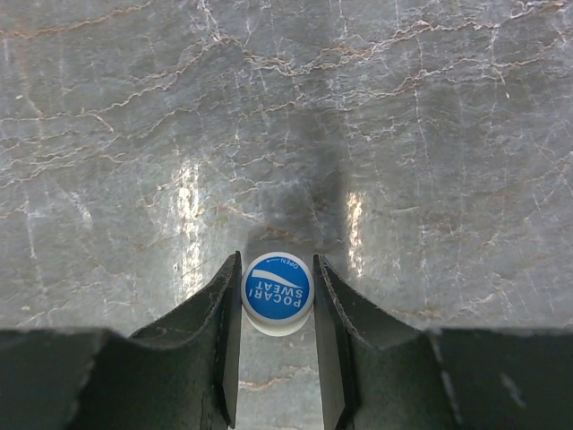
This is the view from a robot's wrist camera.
Comparing the spot at pixel 447,403 and the spot at pixel 547,60, the more distant object is the spot at pixel 547,60.
The spot at pixel 241,149 has a depth from the camera of 6.1 in.
Seen from the camera, the spot at pixel 461,46 lies at a depth of 5.6 in.
The spot at pixel 109,311 lies at roughly 6.7 in from the camera.
Measured point to point, the spot at pixel 556,256 and the spot at pixel 109,311 are 8.2 in apart.
